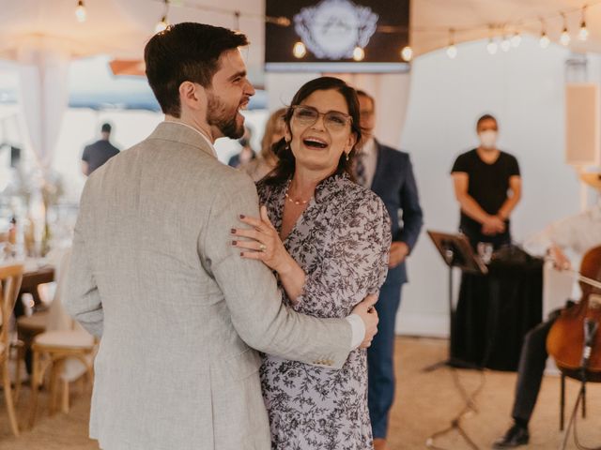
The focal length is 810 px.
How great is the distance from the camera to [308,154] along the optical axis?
1.96m

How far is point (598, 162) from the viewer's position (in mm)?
7469

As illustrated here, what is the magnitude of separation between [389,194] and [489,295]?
247 cm

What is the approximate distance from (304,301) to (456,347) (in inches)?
184

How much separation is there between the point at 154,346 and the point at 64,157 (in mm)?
13943

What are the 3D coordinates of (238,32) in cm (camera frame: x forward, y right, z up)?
(171, -13, 41)

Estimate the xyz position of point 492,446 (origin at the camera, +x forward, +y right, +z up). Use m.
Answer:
(4.24, 1.01, -1.16)

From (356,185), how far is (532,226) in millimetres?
6136

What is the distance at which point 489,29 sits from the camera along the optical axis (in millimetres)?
6785

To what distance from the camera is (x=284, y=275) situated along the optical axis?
1717 millimetres

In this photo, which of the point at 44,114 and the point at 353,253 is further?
the point at 44,114

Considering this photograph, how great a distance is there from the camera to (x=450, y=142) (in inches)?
300

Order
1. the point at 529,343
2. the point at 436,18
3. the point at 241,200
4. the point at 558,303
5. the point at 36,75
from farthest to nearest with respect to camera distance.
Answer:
the point at 36,75 > the point at 436,18 > the point at 558,303 > the point at 529,343 > the point at 241,200

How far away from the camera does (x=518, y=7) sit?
6.39m

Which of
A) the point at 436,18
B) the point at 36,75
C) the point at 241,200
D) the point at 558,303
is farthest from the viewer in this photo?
the point at 36,75

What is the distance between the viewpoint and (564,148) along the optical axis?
24.5 ft

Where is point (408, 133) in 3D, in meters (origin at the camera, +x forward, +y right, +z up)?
(7.68, 1.02, 0.87)

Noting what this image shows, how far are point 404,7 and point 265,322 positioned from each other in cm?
437

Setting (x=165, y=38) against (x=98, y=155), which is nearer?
(x=165, y=38)

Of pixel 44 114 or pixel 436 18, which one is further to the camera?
pixel 44 114

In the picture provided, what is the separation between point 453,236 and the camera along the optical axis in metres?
5.29

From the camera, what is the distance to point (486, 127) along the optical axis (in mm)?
6539

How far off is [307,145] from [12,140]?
13.0m
